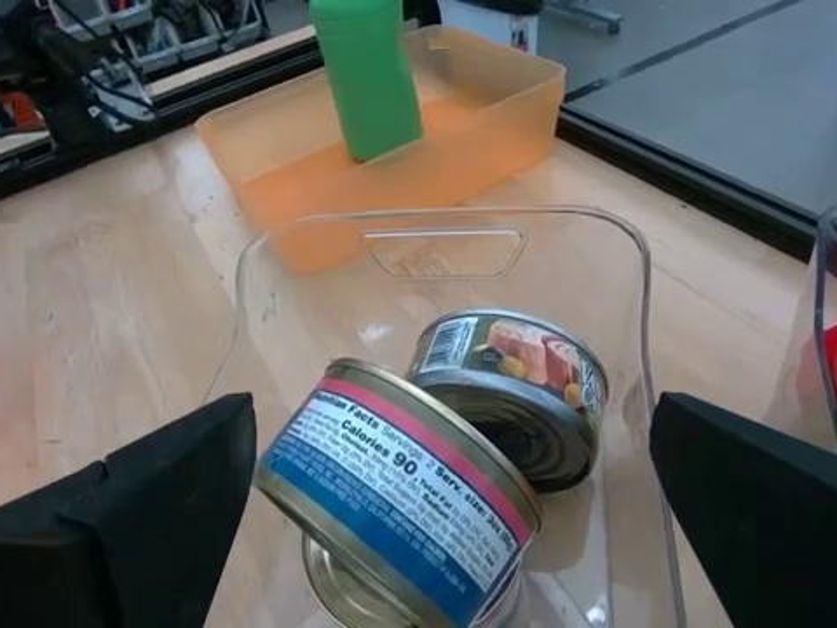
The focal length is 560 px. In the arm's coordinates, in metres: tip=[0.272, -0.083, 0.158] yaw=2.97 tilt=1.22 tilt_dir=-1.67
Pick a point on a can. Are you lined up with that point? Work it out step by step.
Can: pixel (391, 482)
Where the gripper would land if lowered straight down: (481, 545)
Error right in the picture ≈ -0.020 m
Error up in the picture ≈ 0.011 m
Picture right, in the arm's axes = (cos(yaw), sin(yaw)) = (cos(2.97), sin(2.97)) = (-0.985, 0.171)
Picture up, in the arm's axes = (-sin(yaw), cos(yaw)) = (-0.171, -0.985)
Move = error right × picture right + error up × picture up = -0.020 × (-0.985, 0.171) + 0.011 × (-0.171, -0.985) = (0.018, -0.014) m
Target = tip + move = (0.272, -0.083) + (0.018, -0.014) = (0.290, -0.097) m
Length of the move = √(0.018² + (-0.014)²) = 0.023 m
Lined up (within 0.02 m)? 0.023 ≥ 0.02, so no
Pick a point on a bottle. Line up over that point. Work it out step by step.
Bottle: pixel (356, 25)
Where the gripper would land if lowered straight down: (481, 545)
Error right in the picture ≈ -0.046 m
Error up in the picture ≈ 0.384 m
Picture right, in the arm's axes = (cos(yaw), sin(yaw)) = (cos(2.97), sin(2.97)) = (-0.985, 0.171)
Picture up, in the arm's axes = (-sin(yaw), cos(yaw)) = (-0.171, -0.985)
Move = error right × picture right + error up × picture up = -0.046 × (-0.985, 0.171) + 0.384 × (-0.171, -0.985) = (-0.020, -0.386) m
Target = tip + move = (0.272, -0.083) + (-0.020, -0.386) = (0.252, -0.469) m
Length of the move = √((-0.020)² + (-0.386)²) = 0.387 m
Lined up already (within 0.02 m)? 0.387 ≥ 0.02, so no
